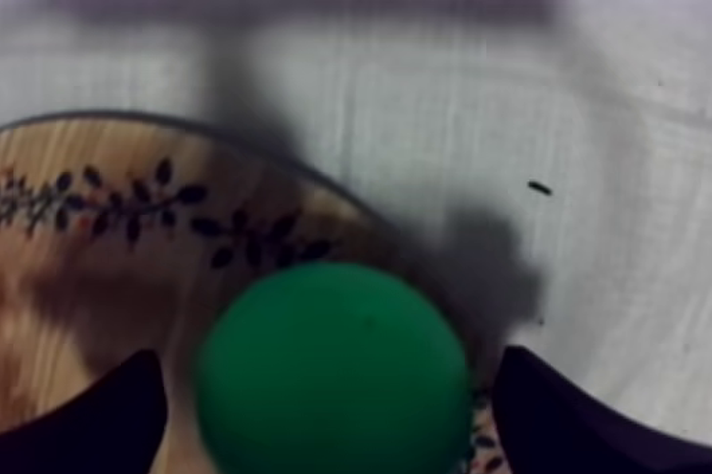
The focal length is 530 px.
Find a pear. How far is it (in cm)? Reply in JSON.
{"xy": [335, 384], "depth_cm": 9.4}
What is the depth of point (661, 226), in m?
0.16
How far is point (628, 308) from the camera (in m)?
0.16
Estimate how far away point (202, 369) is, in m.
0.11
